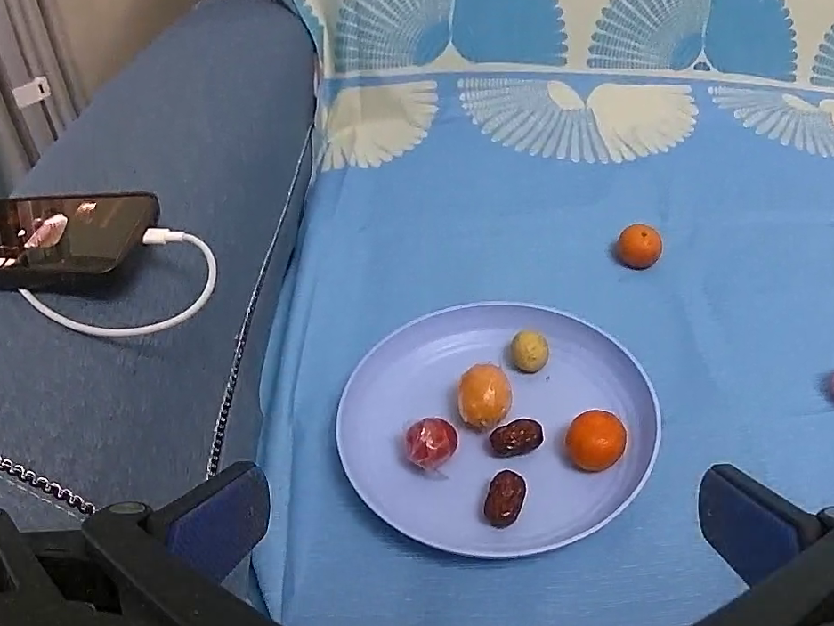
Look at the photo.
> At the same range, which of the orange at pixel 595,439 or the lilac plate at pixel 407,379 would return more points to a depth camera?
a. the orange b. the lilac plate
b
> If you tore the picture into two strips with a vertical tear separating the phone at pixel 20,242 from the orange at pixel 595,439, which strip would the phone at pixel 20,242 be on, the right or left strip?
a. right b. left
b
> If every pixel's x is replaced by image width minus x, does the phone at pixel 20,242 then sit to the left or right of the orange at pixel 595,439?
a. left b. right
b
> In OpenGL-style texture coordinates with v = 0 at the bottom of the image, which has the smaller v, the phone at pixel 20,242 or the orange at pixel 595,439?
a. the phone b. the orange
b
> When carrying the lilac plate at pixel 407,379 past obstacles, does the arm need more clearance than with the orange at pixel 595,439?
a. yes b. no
a
